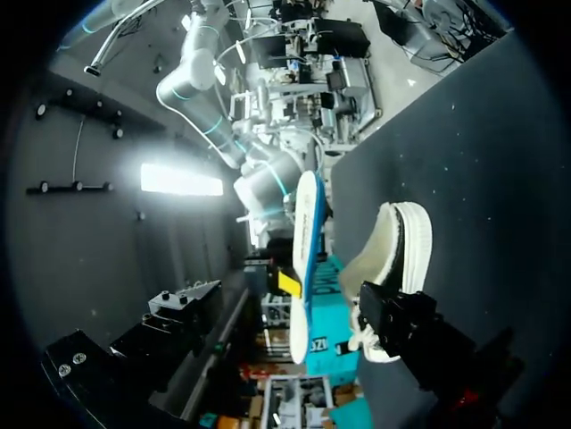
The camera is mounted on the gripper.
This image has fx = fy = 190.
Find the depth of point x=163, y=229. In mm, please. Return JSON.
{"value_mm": 2679}

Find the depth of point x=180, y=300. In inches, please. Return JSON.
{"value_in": 2.7}

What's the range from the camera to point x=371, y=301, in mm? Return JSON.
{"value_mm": 86}

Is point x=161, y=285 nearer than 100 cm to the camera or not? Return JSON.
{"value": false}

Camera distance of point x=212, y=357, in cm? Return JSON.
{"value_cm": 281.4}

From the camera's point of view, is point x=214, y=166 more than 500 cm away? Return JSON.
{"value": false}

